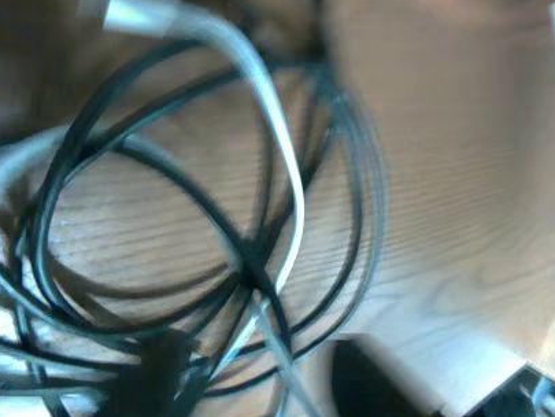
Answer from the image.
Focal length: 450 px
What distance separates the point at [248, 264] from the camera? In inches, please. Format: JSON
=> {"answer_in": 7.9}
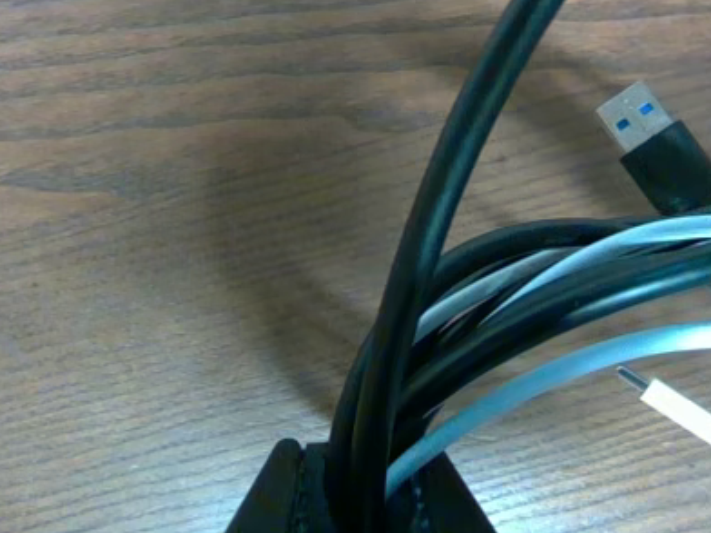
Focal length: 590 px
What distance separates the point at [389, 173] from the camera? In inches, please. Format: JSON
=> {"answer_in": 7.7}
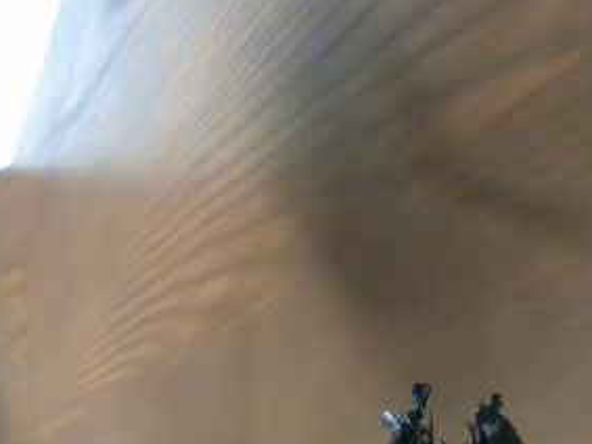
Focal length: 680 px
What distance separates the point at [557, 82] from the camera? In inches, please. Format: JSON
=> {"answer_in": 6.5}
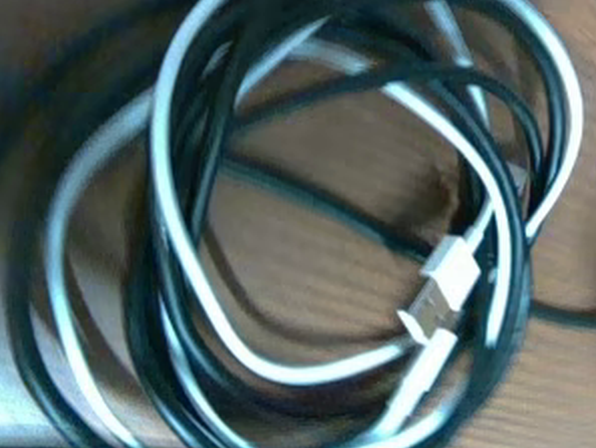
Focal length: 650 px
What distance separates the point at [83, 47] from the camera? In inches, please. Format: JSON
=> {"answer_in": 5.7}
